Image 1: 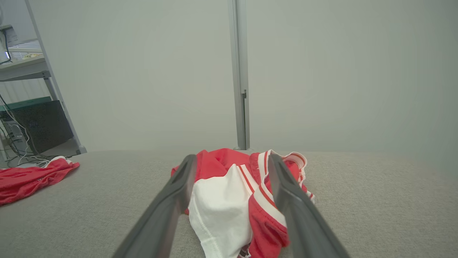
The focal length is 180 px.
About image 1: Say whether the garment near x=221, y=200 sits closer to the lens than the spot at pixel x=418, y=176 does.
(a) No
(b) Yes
(b) Yes
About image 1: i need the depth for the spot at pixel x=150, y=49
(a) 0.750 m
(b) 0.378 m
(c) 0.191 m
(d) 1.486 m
(a) 0.750 m
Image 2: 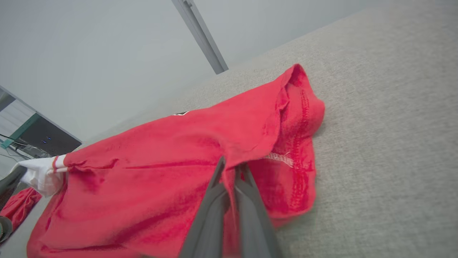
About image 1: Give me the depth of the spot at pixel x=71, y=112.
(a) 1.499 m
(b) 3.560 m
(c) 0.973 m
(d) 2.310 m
(c) 0.973 m
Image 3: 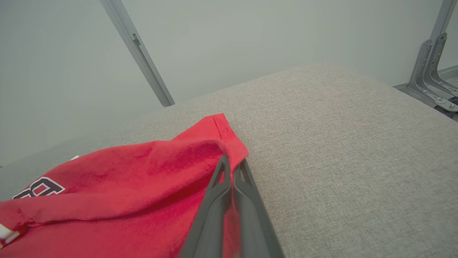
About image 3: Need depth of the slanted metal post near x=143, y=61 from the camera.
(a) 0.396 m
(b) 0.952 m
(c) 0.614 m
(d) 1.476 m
(c) 0.614 m
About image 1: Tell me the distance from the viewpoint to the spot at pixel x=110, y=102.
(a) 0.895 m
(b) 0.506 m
(a) 0.895 m
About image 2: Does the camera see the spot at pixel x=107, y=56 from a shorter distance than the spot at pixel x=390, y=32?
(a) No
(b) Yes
(a) No
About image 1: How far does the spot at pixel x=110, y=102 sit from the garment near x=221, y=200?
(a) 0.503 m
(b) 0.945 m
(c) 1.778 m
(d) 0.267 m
(b) 0.945 m
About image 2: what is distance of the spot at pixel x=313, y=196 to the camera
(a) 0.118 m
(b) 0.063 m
(a) 0.118 m
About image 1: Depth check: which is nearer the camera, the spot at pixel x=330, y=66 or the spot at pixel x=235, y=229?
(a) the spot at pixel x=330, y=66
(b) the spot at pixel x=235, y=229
(b) the spot at pixel x=235, y=229
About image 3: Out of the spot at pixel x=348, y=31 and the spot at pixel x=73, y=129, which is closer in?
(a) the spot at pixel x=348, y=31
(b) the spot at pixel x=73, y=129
(a) the spot at pixel x=348, y=31
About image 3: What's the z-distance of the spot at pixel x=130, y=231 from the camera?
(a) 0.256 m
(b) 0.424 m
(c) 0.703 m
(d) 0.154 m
(d) 0.154 m
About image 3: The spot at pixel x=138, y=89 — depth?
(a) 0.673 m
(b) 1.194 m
(a) 0.673 m
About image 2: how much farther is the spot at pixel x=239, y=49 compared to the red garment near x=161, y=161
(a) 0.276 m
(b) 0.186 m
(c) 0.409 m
(c) 0.409 m
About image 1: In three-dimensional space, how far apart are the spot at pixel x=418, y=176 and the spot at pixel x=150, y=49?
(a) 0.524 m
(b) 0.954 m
(b) 0.954 m
